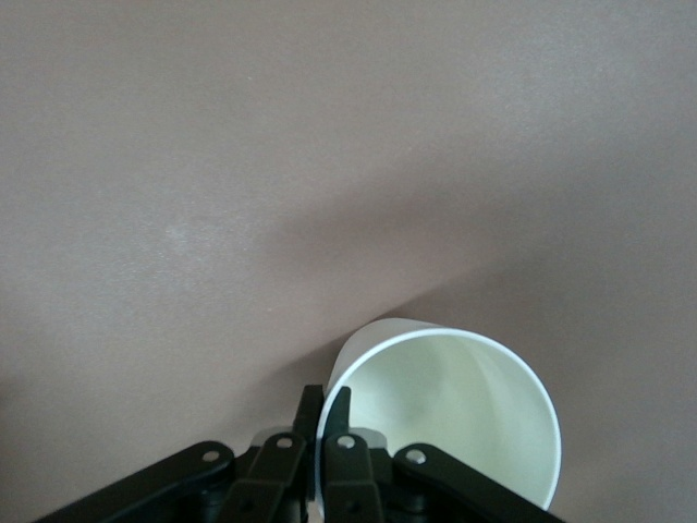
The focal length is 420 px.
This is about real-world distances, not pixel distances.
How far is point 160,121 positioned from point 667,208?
0.837ft

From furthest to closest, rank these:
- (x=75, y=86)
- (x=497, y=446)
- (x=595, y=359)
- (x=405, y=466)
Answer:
1. (x=595, y=359)
2. (x=75, y=86)
3. (x=497, y=446)
4. (x=405, y=466)

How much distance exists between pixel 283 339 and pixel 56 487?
0.441 ft

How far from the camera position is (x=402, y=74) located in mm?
202

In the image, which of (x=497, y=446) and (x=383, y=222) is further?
(x=383, y=222)

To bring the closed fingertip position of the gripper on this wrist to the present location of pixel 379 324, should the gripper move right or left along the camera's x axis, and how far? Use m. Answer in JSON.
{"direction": "right", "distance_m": 0.023}

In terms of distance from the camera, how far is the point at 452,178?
20.7 centimetres

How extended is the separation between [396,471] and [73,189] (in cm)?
19.0

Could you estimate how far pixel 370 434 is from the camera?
134 mm

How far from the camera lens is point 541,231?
0.695 ft

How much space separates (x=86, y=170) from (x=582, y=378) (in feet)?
0.876

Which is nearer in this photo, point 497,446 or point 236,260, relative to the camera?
point 497,446

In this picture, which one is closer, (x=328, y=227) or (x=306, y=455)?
(x=306, y=455)

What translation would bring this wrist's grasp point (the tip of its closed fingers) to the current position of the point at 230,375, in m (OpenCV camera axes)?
(-0.050, -0.008, 0.044)

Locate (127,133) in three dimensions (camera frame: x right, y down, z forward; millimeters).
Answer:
(-105, -62, 196)

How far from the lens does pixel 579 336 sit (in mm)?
217

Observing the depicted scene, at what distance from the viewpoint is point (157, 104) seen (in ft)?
0.643

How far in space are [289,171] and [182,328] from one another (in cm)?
9.2

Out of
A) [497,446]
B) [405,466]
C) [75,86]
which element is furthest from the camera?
[75,86]

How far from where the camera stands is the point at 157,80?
0.195m

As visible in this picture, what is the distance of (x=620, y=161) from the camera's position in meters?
0.211

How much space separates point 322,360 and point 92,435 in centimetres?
12.0

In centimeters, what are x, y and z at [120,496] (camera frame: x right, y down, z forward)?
(-5.2, 5.2, 9.4)

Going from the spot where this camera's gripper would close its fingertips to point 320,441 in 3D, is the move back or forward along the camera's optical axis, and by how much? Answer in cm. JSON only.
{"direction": "back", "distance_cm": 3.5}

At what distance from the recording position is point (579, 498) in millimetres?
224

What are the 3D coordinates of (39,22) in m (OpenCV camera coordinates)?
(-0.141, -0.110, 0.190)

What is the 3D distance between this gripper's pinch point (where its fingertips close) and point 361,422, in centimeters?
5.2
